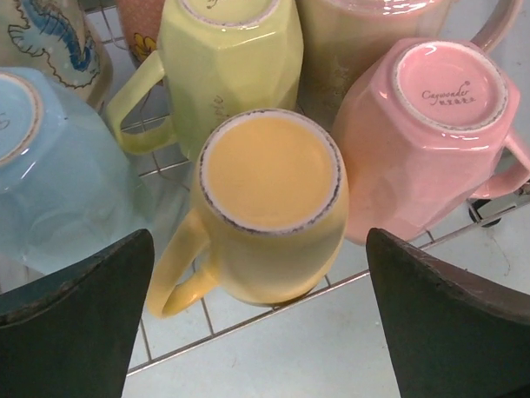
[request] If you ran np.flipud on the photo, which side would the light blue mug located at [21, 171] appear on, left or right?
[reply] left
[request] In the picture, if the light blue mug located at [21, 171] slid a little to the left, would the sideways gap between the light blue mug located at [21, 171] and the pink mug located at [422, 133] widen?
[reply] yes
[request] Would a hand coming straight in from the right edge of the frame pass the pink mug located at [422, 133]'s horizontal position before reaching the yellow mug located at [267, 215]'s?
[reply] yes
